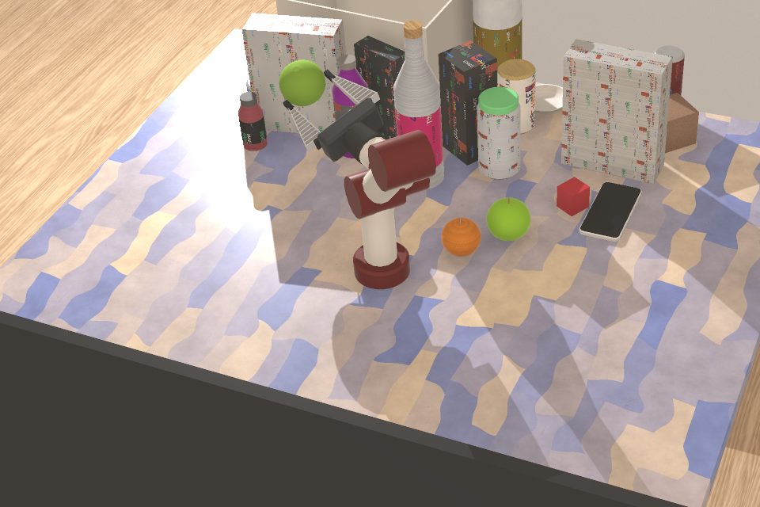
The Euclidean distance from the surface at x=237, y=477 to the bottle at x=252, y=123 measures 0.8 meters.
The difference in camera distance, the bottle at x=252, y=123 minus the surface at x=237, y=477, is 0.6 meters.
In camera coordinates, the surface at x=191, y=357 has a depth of 2.0 meters.
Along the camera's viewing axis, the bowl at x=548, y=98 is 2.5 meters out.
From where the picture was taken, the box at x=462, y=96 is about 2.3 meters away.
